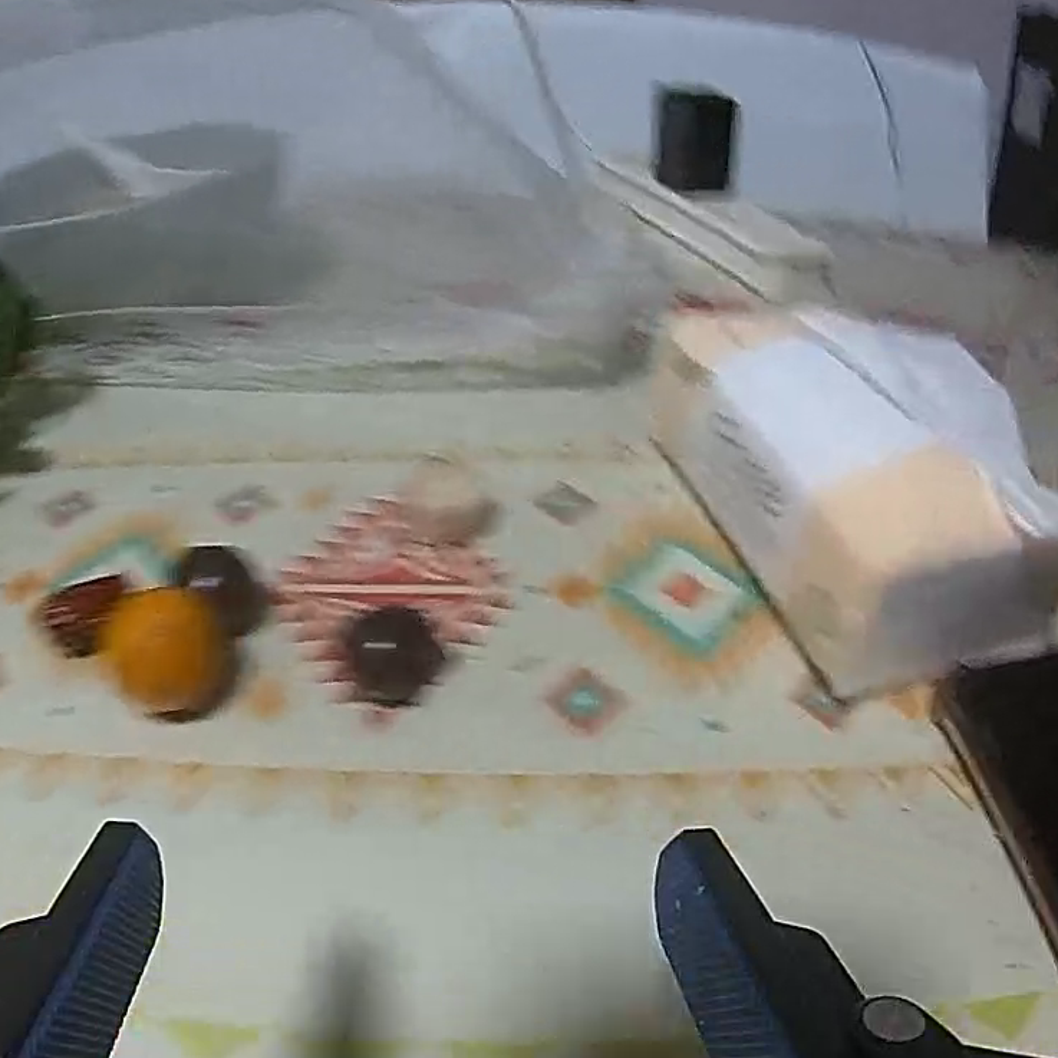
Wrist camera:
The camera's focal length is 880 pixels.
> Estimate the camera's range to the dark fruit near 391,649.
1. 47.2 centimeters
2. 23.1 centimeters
2
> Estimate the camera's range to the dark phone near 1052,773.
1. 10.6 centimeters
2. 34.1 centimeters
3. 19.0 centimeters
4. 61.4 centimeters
3
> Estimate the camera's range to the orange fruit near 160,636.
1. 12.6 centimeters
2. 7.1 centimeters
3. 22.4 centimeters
3
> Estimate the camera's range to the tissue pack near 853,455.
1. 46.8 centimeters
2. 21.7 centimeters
2
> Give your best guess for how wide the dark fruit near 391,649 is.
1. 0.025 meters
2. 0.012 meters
1
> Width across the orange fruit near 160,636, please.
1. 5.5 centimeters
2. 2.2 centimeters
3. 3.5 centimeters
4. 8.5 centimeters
3
